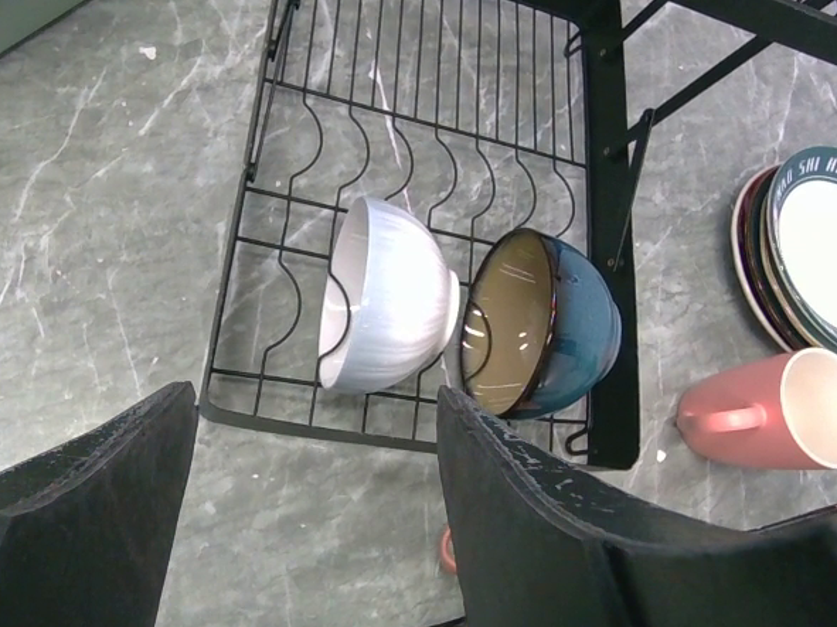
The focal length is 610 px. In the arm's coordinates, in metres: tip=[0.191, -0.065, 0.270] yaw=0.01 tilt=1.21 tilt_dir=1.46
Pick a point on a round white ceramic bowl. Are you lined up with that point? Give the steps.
Round white ceramic bowl: at (397, 302)
Going straight down, the gripper lands at: (211, 470)
Offset right in the picture ≈ 0.079 m
Offset up in the picture ≈ 0.080 m
Picture right, in the arm's axes = (cos(yaw), sin(yaw)) = (cos(0.01), sin(0.01)) = (1.000, 0.010)
Picture up, in the arm's axes = (-sin(yaw), cos(yaw)) = (-0.010, 1.000)
Move = offset right * picture right + offset up * picture up = 0.079 * (1.000, 0.010) + 0.080 * (-0.010, 1.000) = (0.078, 0.081) m
New position = tip + move = (0.191, -0.065) + (0.078, 0.081) = (0.269, 0.016) m
Distance to move = sqrt(0.078^2 + 0.081^2) = 0.112 m
Lined up (within 0.02 m)? 0.112 >= 0.02, so no
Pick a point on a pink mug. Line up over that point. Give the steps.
Pink mug: at (781, 413)
Going straight down, the gripper lands at: (211, 470)
Offset right in the picture ≈ 0.358 m
Offset up in the picture ≈ 0.038 m
Picture right, in the arm's axes = (cos(yaw), sin(yaw)) = (cos(0.01), sin(0.01)) = (1.000, 0.010)
Picture up, in the arm's axes = (-sin(yaw), cos(yaw)) = (-0.010, 1.000)
Move = offset right * picture right + offset up * picture up = 0.358 * (1.000, 0.010) + 0.038 * (-0.010, 1.000) = (0.358, 0.042) m
New position = tip + move = (0.191, -0.065) + (0.358, 0.042) = (0.549, -0.023) m
Distance to move = sqrt(0.358^2 + 0.042^2) = 0.360 m
Lined up before the move (within 0.02 m)? 0.360 >= 0.02, so no
